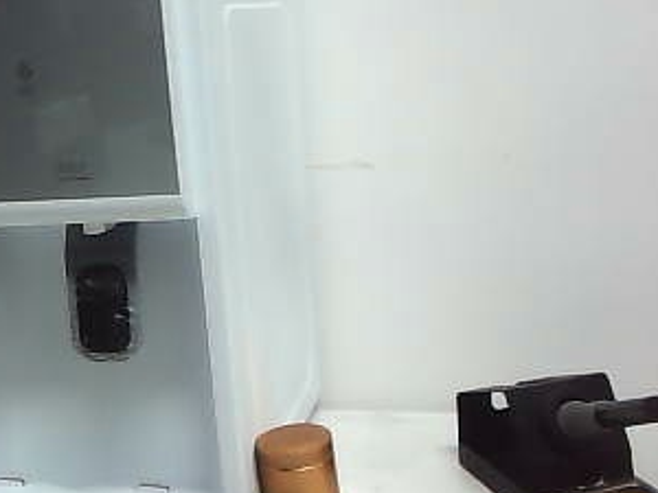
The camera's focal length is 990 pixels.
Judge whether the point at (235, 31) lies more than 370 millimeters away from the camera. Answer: yep
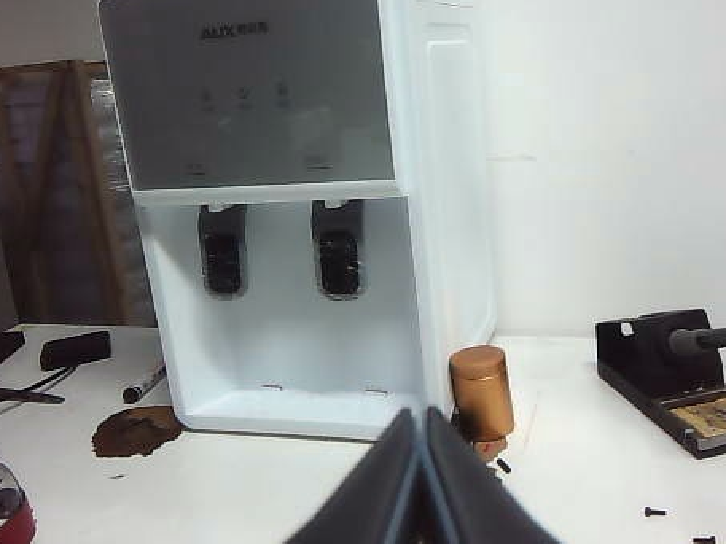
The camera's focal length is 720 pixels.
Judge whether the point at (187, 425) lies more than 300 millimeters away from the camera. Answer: yep
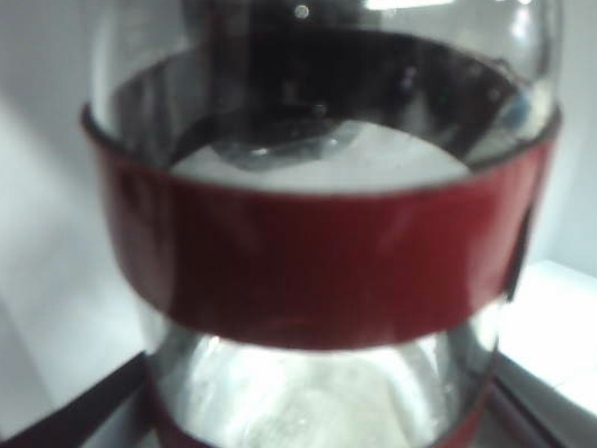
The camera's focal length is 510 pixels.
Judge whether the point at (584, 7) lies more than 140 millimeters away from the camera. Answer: yep
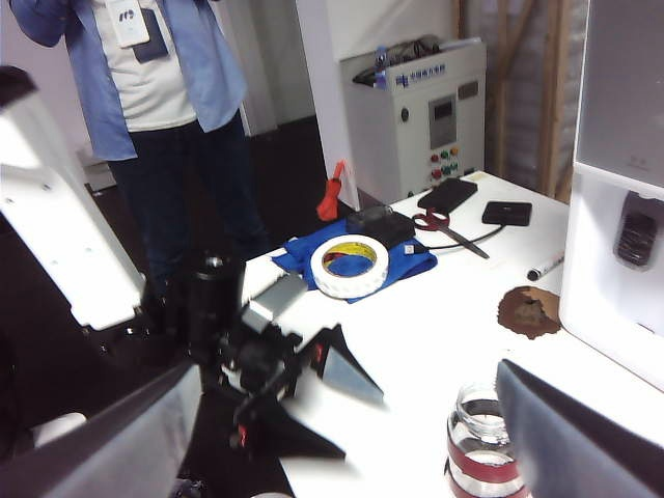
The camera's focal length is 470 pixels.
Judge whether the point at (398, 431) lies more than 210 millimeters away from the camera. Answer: yep
